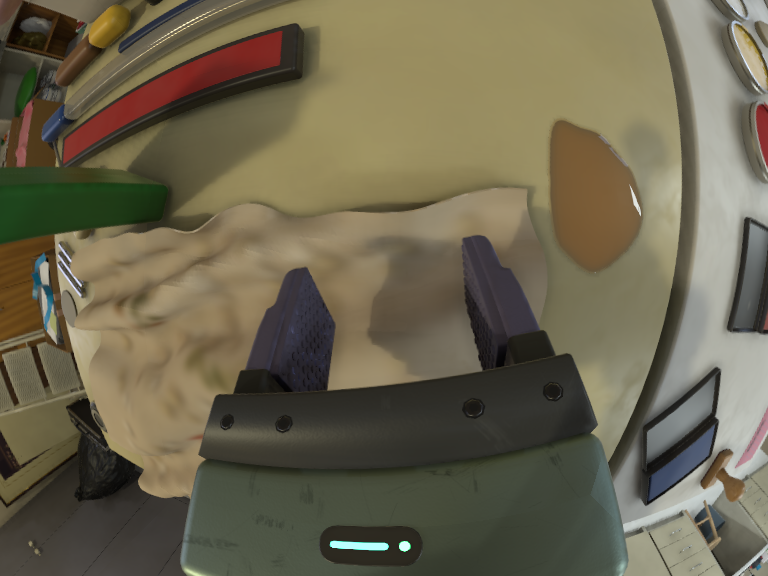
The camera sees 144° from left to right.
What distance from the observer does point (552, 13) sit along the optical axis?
4.99 inches

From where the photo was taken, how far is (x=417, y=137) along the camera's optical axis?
16.2 centimetres

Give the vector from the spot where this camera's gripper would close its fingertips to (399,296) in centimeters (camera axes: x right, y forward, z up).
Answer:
(0.5, 3.9, -0.6)

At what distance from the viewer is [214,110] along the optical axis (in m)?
0.17

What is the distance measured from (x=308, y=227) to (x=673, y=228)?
25.5cm

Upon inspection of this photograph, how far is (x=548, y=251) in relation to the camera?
168 mm

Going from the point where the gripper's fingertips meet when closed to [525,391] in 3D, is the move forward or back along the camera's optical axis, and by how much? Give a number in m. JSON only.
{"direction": "back", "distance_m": 0.074}

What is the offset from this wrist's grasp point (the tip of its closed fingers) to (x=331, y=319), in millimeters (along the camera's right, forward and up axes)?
(-28, 10, -16)

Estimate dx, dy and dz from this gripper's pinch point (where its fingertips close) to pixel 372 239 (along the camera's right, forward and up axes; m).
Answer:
(-0.009, 0.025, 0.024)

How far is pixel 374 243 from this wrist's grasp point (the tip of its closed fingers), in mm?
36

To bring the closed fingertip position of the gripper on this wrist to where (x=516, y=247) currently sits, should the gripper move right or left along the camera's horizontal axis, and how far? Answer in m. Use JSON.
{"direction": "right", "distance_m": 0.070}

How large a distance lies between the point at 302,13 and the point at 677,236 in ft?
1.03

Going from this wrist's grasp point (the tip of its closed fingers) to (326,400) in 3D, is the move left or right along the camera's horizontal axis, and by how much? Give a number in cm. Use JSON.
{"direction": "left", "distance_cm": 1.7}

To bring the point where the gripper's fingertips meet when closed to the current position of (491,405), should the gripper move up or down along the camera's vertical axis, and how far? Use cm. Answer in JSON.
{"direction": "down", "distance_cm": 2.5}

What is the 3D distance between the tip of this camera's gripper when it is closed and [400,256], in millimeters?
47

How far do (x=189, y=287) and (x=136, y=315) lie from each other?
6.4 centimetres

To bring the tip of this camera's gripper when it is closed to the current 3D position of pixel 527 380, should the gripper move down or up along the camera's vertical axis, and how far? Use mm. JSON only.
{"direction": "down", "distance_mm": 21}

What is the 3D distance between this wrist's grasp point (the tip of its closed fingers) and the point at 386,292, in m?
0.04

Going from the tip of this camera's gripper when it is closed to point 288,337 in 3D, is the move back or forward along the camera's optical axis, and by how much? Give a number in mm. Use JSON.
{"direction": "back", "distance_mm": 34}

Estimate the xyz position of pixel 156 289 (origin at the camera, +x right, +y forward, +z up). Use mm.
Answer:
(-161, 175, -1)
